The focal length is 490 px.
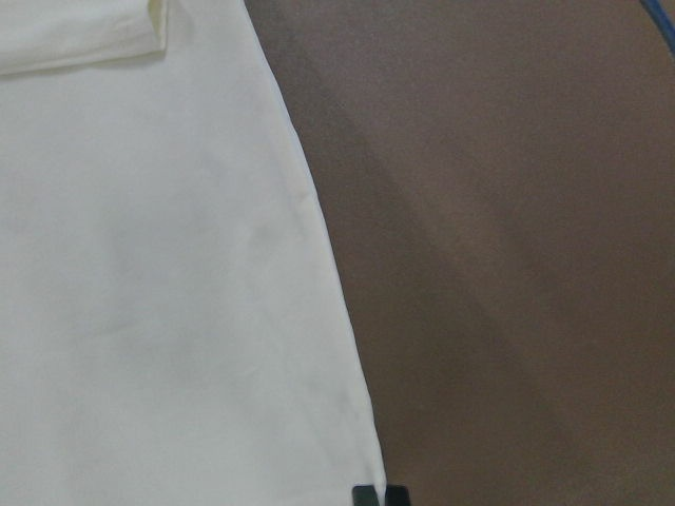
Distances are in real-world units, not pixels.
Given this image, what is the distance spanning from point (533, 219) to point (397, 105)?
79 millimetres

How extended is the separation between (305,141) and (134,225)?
3.51 inches

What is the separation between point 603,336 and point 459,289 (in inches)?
2.40

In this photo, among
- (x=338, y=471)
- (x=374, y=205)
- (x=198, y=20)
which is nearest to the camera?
(x=338, y=471)

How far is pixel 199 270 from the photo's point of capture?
223mm

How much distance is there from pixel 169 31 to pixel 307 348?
17.2 centimetres

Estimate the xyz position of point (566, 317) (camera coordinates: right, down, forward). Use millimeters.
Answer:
(95, 28, 203)

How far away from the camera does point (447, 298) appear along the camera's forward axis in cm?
20.9

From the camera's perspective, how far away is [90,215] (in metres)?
0.232

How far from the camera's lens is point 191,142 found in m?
0.233

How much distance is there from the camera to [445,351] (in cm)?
20.6

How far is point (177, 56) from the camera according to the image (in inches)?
9.51

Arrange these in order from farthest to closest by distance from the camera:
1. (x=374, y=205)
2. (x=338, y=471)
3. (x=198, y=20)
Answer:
(x=198, y=20) > (x=374, y=205) > (x=338, y=471)

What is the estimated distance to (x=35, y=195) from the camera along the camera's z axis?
23.7cm

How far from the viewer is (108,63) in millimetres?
244

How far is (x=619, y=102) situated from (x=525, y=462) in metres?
0.159

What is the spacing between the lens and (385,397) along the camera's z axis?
8.11 inches

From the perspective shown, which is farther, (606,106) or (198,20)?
(198,20)

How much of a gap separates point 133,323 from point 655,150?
24.2cm

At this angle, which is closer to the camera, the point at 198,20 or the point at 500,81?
the point at 500,81

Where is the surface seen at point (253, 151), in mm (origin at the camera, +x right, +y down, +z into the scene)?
(-40, -47, 229)

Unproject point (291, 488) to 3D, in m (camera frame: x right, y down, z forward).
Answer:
(-0.020, 0.098, 0.202)

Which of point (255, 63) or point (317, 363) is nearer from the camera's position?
point (317, 363)
